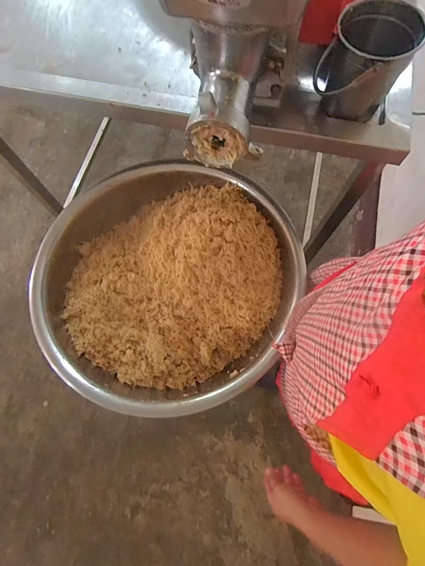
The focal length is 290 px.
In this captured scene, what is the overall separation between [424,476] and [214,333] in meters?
0.532

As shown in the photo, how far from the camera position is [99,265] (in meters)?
0.724

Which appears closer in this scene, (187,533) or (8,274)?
(187,533)

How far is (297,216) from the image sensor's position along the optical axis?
1.344 m

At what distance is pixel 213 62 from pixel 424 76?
34.74 inches

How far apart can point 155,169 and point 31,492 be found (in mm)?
1230

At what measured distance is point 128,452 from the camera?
109.9 cm

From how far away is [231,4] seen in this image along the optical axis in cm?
30.5

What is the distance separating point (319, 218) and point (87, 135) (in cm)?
133.1

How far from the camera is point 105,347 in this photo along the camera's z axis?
67.1 cm

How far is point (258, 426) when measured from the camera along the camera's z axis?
44.36 inches

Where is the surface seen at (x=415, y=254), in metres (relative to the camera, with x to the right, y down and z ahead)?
(0.147, -0.020, 0.210)

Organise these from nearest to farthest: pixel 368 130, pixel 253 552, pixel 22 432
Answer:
pixel 368 130
pixel 253 552
pixel 22 432

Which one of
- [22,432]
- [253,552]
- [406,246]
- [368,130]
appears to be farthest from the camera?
[22,432]

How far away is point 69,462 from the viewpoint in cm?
108.6

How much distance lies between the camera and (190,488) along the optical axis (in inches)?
41.74

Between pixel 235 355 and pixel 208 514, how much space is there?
2.355ft

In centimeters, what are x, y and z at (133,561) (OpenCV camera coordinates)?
(-27.0, 95.7, 99.5)

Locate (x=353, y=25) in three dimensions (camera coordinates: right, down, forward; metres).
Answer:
(0.243, -0.442, 0.498)

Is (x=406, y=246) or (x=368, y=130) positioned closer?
(x=406, y=246)

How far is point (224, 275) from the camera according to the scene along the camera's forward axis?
63.2 cm

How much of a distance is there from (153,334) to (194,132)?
44.3 cm
